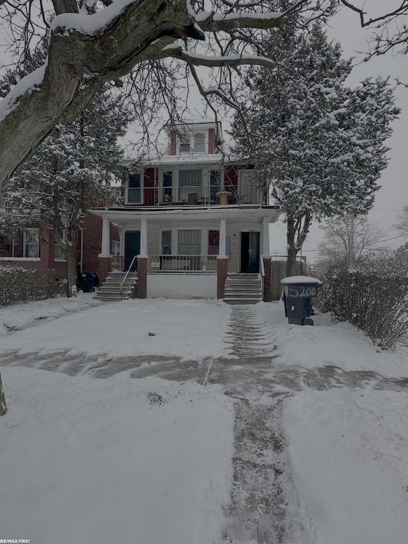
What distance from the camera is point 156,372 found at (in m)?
4.39

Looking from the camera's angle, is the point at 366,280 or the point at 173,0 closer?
the point at 173,0

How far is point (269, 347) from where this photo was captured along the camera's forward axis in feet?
19.4

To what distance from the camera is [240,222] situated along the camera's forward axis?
15719 mm

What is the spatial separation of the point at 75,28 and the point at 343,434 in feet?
13.3

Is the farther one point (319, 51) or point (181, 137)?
point (319, 51)

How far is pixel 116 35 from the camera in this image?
2.45 m

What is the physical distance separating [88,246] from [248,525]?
19.1m

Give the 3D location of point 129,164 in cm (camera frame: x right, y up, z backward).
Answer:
(-364, 522, -1466)

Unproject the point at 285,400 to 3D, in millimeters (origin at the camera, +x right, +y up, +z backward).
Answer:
(938, -1471, -3455)

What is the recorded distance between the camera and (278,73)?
648cm

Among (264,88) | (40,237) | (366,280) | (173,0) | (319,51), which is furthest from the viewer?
(40,237)

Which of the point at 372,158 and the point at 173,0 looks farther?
the point at 372,158

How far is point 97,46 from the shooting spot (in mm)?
2469

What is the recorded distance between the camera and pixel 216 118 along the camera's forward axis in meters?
6.50

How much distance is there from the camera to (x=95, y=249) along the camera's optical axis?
774 inches

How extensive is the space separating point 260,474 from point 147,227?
1456 cm

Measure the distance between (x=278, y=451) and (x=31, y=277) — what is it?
39.6 feet

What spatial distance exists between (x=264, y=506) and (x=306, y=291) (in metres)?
5.89

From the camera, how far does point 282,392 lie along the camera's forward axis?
12.3 ft

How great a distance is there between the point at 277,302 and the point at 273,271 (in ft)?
8.69

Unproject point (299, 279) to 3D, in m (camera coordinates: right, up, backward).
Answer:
(2.37, -0.18, -7.49)

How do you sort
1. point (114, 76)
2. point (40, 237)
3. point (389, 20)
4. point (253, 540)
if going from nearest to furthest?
point (253, 540) < point (114, 76) < point (389, 20) < point (40, 237)
